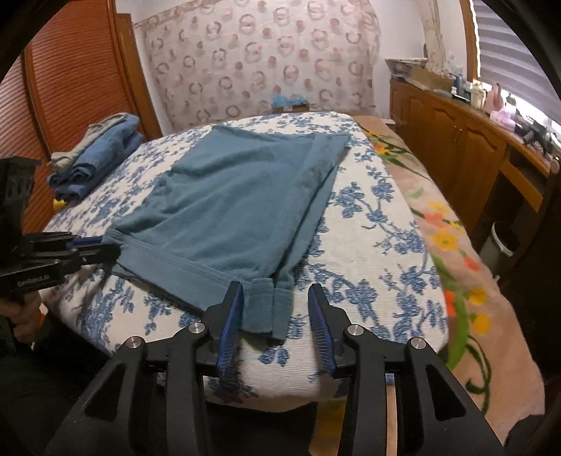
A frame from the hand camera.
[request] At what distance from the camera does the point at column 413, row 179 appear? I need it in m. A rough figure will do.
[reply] 0.65
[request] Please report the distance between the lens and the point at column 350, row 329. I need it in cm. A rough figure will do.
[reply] 7
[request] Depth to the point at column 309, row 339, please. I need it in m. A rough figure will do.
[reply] 0.11
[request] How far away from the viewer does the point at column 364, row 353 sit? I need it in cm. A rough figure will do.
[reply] 6
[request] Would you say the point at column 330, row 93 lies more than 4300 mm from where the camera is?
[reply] no
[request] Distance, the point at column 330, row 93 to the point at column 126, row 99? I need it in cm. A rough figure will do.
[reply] 174
